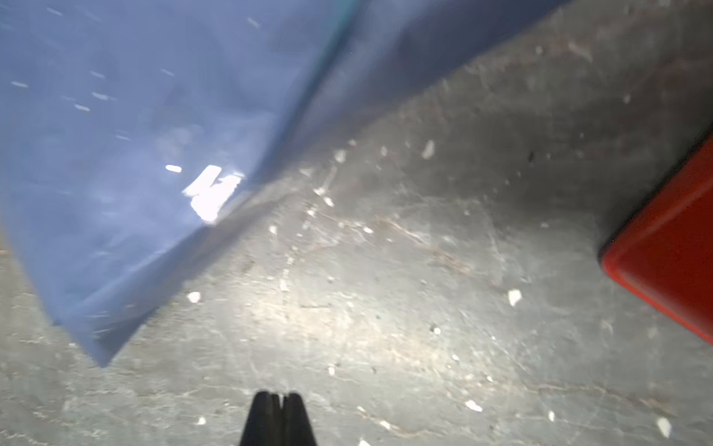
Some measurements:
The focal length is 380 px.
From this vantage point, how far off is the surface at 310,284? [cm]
18.6
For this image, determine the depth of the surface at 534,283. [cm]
16.3
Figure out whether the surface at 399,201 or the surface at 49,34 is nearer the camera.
surface at 49,34
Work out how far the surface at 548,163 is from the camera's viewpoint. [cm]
15.3
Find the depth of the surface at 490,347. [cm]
17.2
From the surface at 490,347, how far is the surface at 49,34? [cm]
19.5
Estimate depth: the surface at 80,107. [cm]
10.6
